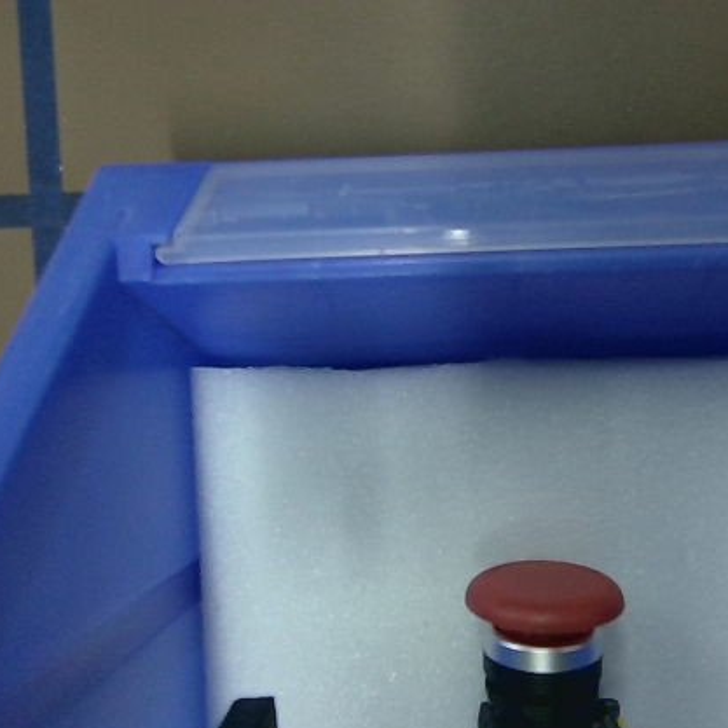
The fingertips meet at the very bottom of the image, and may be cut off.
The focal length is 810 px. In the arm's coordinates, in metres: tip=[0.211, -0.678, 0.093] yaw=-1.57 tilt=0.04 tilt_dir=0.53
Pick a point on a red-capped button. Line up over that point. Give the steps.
Red-capped button: at (540, 601)
Where the gripper would land: (523, 650)
Error right in the image: about 0.004 m
Error up in the image: about 0.011 m
Image right, in the arm's axes = (cos(yaw), sin(yaw)) = (cos(-1.57), sin(-1.57)) = (0.001, -1.000)
Image up, in the arm's axes = (-sin(yaw), cos(yaw)) = (1.000, 0.001)
Move = error right * image right + error up * image up = 0.004 * (0.001, -1.000) + 0.011 * (1.000, 0.001) = (0.011, -0.004) m
New position = tip + move = (0.211, -0.678) + (0.011, -0.004) = (0.222, -0.682) m
Distance to move = sqrt(0.011^2 + (-0.004)^2) = 0.012 m
Lined up before moving (within 0.02 m)? 0.012 < 0.02, so yes
